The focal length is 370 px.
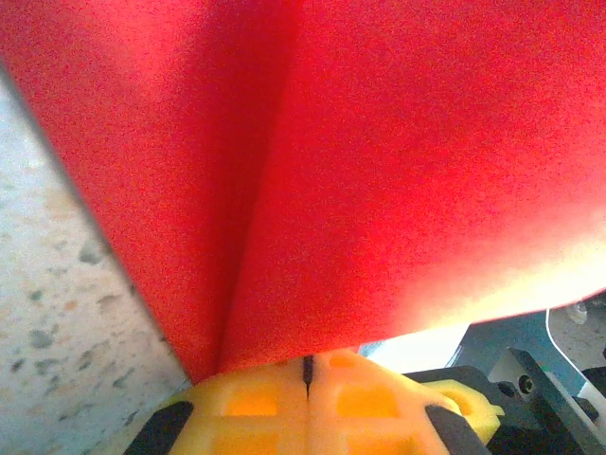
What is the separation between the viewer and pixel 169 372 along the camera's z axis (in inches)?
2.42

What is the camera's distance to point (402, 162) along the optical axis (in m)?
0.055

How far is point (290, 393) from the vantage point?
0.214 feet

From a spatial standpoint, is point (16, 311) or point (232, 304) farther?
point (232, 304)

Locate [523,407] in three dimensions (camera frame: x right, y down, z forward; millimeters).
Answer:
(76, 62, 126)

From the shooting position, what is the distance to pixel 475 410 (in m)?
0.119

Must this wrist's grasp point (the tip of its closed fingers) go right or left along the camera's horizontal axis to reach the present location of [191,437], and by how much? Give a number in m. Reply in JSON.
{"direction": "left", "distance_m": 0.018}

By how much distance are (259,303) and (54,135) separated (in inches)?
1.60

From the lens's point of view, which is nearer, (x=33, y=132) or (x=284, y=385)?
(x=33, y=132)

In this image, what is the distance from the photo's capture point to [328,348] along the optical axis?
67mm

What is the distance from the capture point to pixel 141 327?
0.053 meters

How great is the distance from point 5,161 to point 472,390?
5.61 inches

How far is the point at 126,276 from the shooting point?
4.7 cm

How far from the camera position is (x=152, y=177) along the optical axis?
0.141 ft

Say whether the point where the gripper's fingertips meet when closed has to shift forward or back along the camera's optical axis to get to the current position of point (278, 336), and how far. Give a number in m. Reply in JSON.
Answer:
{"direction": "back", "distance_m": 0.027}

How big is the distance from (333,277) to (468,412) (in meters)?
0.092

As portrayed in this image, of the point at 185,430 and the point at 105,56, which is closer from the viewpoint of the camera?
the point at 105,56

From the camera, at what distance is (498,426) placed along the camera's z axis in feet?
0.378

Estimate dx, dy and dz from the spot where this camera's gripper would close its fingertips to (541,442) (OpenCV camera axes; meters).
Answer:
(0.078, 0.037, 0.028)

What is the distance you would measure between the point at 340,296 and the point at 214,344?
2.5cm

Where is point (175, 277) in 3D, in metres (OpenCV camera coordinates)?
(-0.018, 0.007, 0.053)

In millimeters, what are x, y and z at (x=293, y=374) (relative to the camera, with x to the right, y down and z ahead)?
(-2, 29, 72)

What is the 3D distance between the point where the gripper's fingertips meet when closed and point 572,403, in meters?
0.102

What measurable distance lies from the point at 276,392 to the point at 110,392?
0.091ft

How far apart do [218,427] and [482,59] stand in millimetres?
66
